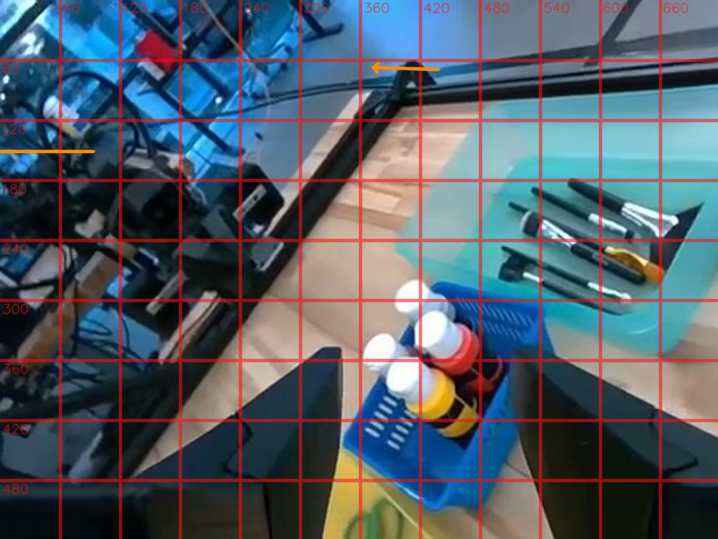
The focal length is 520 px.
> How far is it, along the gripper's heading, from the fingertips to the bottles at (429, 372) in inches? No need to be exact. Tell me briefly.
Roughly 8 inches.
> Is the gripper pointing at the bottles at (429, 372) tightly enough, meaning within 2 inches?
No.
